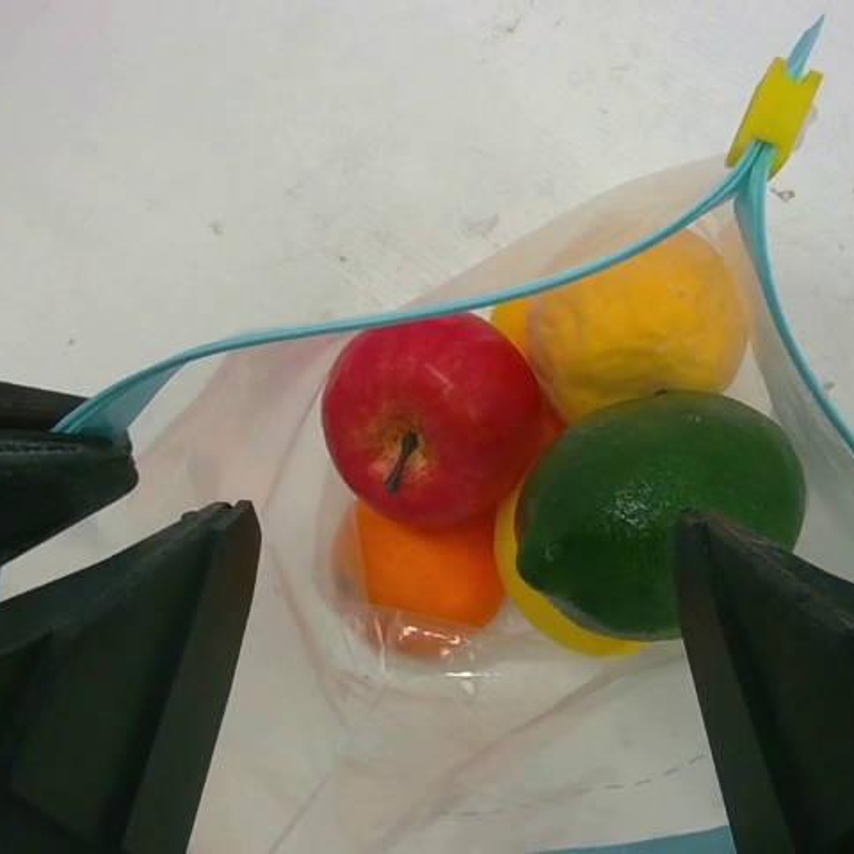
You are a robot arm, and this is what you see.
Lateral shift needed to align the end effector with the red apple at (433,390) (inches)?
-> left 0.4 in
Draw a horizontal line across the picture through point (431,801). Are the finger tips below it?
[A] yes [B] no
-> [B]
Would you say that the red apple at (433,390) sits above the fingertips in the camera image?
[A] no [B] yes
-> [B]
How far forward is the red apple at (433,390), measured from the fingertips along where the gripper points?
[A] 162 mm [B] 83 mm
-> [B]
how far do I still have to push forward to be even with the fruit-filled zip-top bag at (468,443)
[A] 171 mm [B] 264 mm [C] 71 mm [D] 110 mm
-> [C]
